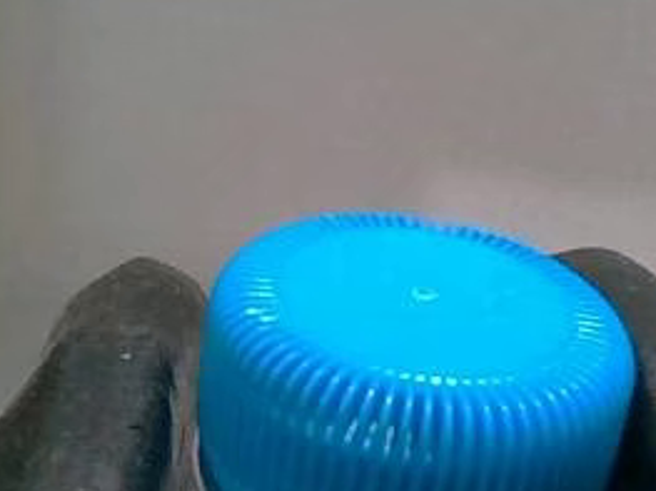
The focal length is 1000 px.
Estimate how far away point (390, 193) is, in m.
0.309
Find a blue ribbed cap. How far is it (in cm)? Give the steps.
Pixel: (420, 382)
Endpoints: (204, 376), (614, 450)
Size in pixels = √((614 − 204)² + (450 − 376)²) = 417 px
Actual size ≈ 2.8 cm
Distance = focal length × actual size / size in pixels = 1000 × 2.8 / 417 = 6.7 cm
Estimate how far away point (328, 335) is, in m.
0.067
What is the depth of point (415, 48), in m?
0.282
